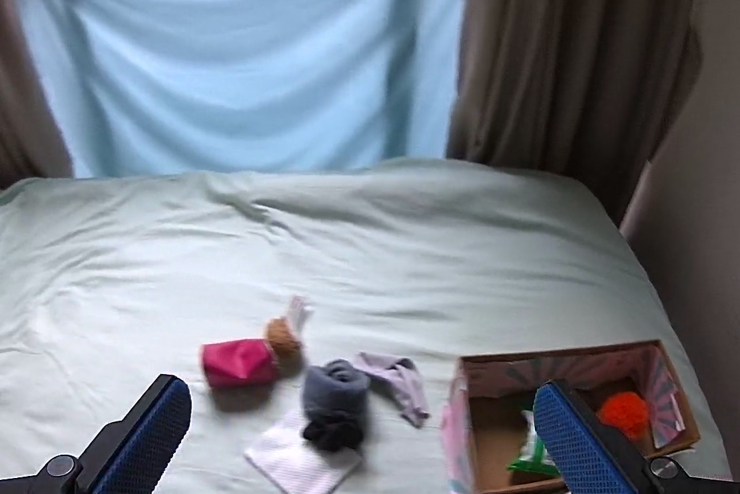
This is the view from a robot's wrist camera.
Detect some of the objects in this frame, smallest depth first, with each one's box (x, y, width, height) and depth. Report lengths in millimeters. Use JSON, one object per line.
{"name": "green plastic packet", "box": [506, 410, 53, 67], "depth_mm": 429}
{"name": "orange pom-pom", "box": [597, 391, 53, 49], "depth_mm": 435}
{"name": "black scrunchie", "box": [302, 410, 62, 42], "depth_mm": 459}
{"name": "rolled grey cloth", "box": [302, 359, 68, 93], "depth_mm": 478}
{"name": "red fabric pouch", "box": [200, 338, 79, 51], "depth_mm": 519}
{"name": "rolled grey cloth", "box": [354, 352, 76, 75], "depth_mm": 553}
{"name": "brown fuzzy ball", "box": [264, 317, 38, 45], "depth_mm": 556}

